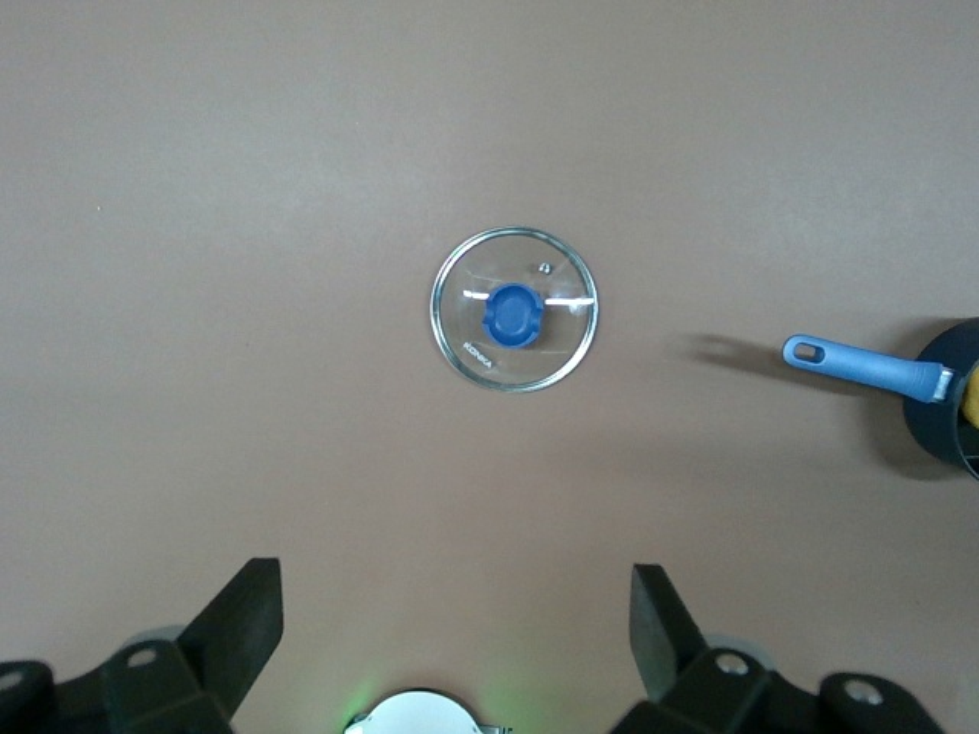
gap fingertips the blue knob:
421 millimetres
